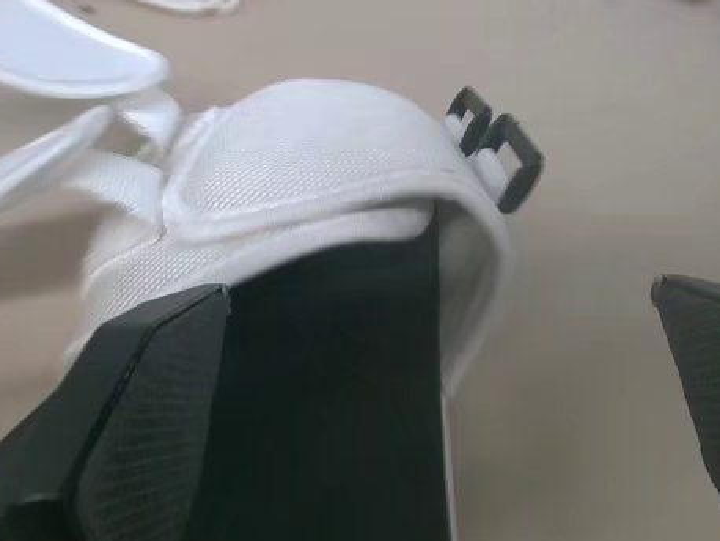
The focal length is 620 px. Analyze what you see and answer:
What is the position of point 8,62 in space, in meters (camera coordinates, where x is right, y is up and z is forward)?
(-0.094, 0.056, 0.171)

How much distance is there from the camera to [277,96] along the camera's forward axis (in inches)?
6.74

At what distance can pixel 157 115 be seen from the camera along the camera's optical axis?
177mm

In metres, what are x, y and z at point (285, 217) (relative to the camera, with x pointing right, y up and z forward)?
(-0.015, 0.010, 0.125)

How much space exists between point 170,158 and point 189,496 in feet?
0.328

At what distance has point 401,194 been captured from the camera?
5.02 inches

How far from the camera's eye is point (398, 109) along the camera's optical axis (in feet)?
0.526

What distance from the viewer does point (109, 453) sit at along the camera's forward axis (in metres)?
0.062

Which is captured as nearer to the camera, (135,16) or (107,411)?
(107,411)

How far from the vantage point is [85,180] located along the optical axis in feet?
0.516

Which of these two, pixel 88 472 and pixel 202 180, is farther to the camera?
pixel 202 180

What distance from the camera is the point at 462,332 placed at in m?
0.160

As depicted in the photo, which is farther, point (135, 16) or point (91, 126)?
point (135, 16)

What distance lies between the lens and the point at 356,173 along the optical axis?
13.0 centimetres

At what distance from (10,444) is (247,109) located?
12.1cm

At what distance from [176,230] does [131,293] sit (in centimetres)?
1.6

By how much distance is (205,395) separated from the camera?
0.295ft

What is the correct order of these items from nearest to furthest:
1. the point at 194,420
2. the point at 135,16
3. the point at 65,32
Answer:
the point at 194,420 → the point at 65,32 → the point at 135,16

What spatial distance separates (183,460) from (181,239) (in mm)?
59

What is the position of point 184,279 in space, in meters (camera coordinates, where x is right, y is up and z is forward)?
(-0.034, -0.002, 0.125)

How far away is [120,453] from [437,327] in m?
0.081

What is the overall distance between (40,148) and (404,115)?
9.5 cm

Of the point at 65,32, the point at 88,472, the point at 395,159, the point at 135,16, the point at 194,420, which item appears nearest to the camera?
the point at 88,472
